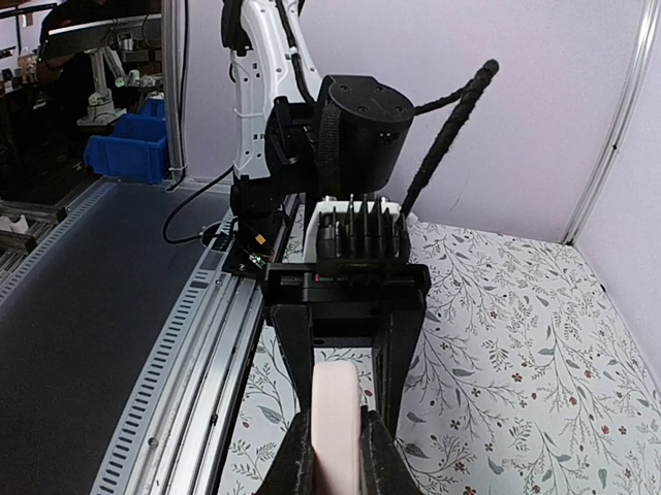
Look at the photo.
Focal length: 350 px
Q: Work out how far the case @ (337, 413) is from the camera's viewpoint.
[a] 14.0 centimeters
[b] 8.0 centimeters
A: [b] 8.0 centimeters
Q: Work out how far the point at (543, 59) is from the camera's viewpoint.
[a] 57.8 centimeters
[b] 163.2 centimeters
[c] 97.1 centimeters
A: [a] 57.8 centimeters
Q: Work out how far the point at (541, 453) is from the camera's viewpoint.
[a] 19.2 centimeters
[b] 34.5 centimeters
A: [b] 34.5 centimeters
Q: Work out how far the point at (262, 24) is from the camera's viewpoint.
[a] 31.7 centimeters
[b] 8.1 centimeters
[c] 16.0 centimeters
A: [a] 31.7 centimeters
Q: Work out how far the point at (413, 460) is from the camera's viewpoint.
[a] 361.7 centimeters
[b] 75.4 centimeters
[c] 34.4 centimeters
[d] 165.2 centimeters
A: [c] 34.4 centimeters
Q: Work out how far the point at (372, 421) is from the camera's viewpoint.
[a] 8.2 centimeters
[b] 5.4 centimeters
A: [a] 8.2 centimeters
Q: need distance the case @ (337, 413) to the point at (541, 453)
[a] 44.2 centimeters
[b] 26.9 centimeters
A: [a] 44.2 centimeters
